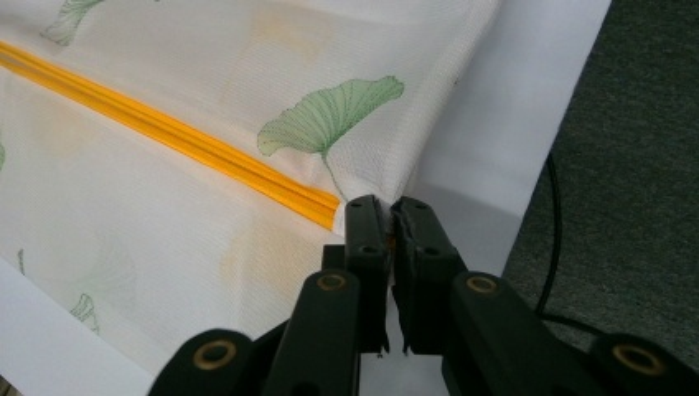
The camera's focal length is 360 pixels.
Prompt: What's the camera's distance to the zipper @ (x=180, y=141)?
Response: ~6.2 inches

Prompt: need distance the zipper @ (x=180, y=141) to point (x=107, y=362)
Response: ~4.0 inches

Prompt: between point (x=353, y=185) and point (x=129, y=337) which is further from camera
Response: Point (x=129, y=337)

